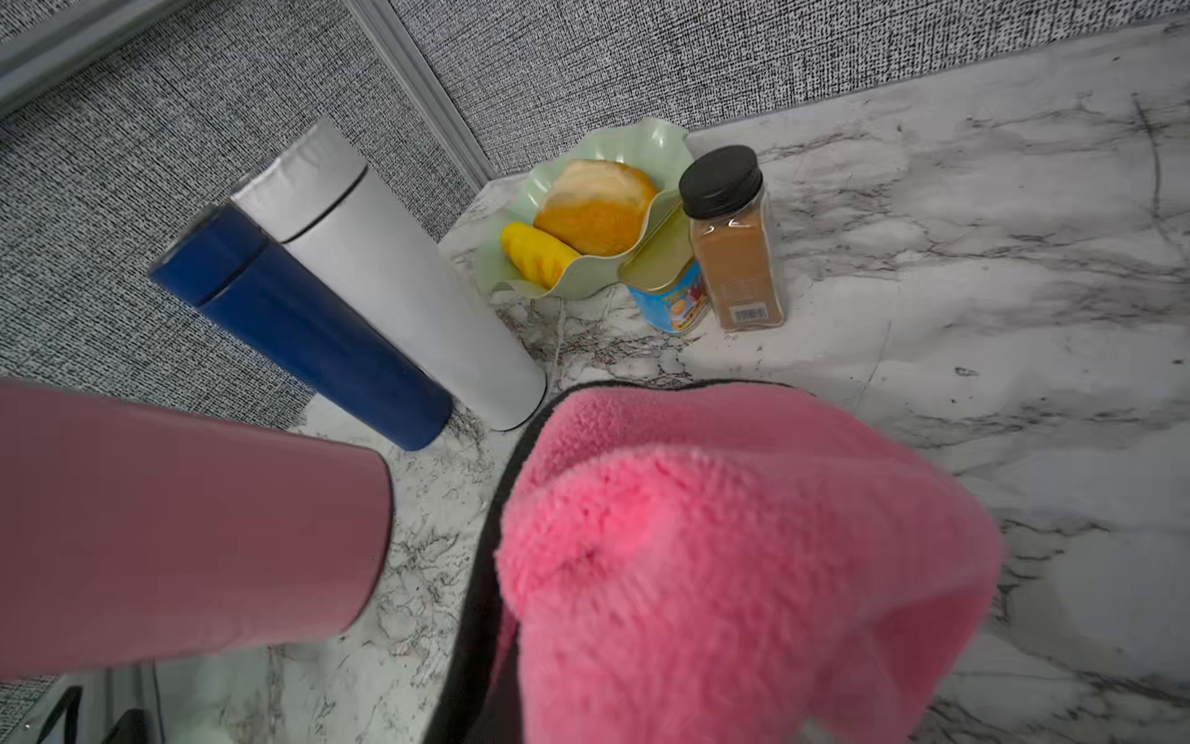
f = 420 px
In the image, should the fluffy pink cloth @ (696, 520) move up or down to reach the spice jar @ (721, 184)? up
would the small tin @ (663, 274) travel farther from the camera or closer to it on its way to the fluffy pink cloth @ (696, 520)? closer
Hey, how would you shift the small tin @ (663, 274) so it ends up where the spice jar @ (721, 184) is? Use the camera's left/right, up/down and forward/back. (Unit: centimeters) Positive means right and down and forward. [1.7, -3.1, -6.9]
